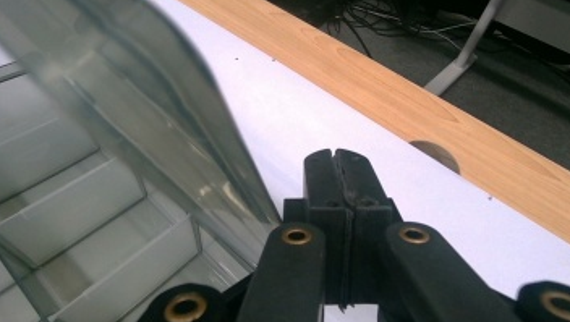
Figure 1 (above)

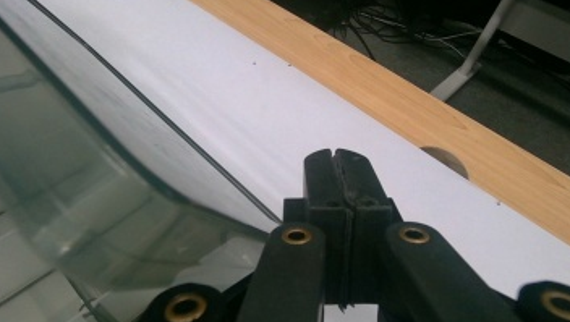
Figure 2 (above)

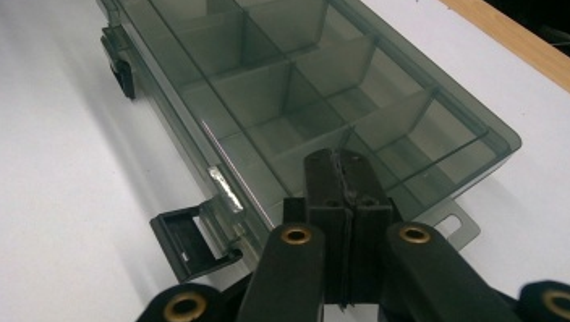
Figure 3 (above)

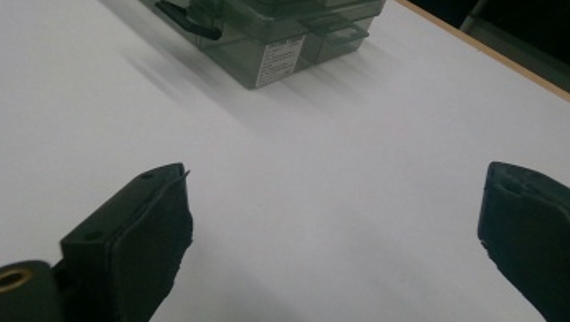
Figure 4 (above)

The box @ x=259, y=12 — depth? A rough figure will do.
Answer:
I'd estimate 7 inches.
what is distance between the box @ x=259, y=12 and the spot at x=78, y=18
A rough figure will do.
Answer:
Approximately 5 inches.
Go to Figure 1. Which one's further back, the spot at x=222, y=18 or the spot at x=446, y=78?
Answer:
Probably the spot at x=446, y=78.
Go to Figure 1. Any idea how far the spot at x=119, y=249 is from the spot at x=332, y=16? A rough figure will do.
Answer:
Approximately 63 inches.
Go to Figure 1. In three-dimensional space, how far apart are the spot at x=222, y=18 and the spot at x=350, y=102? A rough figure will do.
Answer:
Straight line: 7 inches.
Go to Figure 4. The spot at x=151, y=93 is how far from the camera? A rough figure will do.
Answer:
It's 7 inches away.
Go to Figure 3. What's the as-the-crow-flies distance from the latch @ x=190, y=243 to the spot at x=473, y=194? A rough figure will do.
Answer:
My estimate is 6 inches.
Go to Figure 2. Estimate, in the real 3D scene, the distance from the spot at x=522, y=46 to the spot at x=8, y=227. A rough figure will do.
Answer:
Best guess: 80 inches.
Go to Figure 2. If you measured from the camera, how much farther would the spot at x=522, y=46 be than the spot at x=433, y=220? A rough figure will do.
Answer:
About 56 inches.
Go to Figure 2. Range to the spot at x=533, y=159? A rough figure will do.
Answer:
12 inches from the camera.
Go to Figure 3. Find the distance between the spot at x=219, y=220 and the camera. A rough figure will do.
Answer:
I'd estimate 5 inches.
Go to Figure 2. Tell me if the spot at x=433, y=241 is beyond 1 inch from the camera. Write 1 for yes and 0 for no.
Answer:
1
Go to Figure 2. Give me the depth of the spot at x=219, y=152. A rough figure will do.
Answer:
10 inches or so.
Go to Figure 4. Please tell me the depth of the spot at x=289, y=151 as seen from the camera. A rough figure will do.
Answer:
About 7 inches from the camera.
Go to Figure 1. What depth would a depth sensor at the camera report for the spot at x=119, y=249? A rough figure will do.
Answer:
Around 7 inches.
